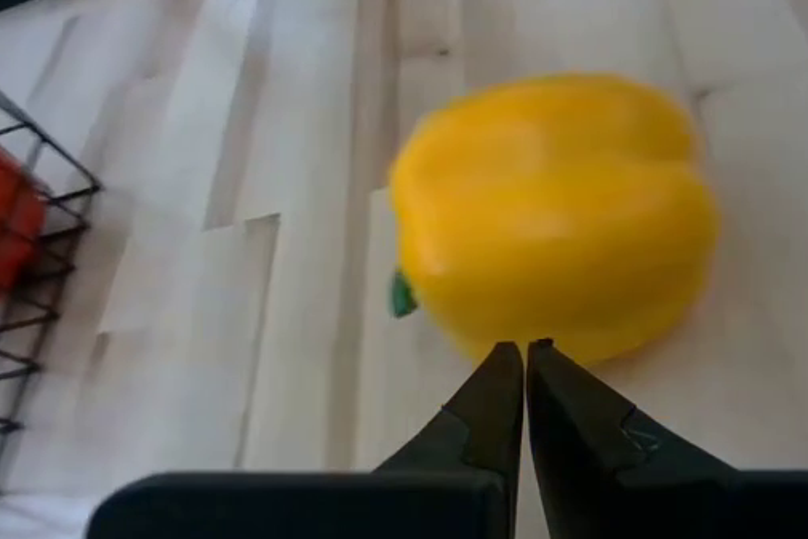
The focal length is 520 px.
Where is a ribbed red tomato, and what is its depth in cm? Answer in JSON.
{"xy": [0, 205], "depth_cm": 22.9}
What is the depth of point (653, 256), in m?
0.12
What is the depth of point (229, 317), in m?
0.21
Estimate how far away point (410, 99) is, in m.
0.24
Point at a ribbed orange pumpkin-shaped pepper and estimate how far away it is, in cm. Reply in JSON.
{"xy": [552, 195], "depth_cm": 11.5}
